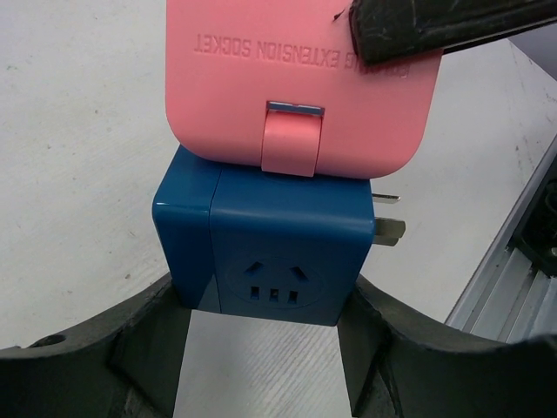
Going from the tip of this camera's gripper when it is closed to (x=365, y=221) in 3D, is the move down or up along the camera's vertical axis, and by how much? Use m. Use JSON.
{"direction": "up", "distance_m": 0.022}

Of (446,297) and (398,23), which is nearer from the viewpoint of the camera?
(398,23)

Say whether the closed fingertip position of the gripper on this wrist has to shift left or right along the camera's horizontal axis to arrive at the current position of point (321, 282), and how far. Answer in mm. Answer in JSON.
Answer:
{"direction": "right", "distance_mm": 20}

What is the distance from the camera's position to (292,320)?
12.6cm

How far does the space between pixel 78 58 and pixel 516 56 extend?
1.887 ft

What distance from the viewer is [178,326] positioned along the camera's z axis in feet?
0.39

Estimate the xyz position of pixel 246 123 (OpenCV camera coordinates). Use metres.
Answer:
(-0.009, -0.022, 0.084)

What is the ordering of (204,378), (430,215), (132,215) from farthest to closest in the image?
(430,215) > (132,215) > (204,378)

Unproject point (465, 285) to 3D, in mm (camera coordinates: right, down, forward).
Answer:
(159, 64, 296)

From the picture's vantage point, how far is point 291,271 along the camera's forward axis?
10.3 centimetres

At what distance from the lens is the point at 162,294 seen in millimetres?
105

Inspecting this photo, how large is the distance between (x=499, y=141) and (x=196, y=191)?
0.42m

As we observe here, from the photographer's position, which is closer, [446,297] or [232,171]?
[232,171]

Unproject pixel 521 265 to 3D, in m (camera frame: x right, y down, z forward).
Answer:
(0.229, 0.051, 0.323)

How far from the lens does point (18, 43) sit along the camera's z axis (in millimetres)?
265

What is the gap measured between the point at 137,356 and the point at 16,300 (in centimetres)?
16.4

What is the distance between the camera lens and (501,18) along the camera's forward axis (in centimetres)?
6.4

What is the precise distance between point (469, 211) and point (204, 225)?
0.32 meters

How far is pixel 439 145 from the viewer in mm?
363

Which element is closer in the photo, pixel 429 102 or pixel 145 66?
pixel 429 102

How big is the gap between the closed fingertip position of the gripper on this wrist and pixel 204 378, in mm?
106

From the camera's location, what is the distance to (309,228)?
89mm

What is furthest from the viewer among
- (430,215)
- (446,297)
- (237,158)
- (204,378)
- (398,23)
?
(430,215)

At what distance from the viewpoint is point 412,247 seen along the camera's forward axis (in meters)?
0.30

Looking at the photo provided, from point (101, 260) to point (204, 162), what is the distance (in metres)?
0.16

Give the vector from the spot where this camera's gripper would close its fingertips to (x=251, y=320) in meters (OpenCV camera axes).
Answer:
(-0.014, 0.049, 0.081)

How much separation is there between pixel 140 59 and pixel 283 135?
26.9 cm
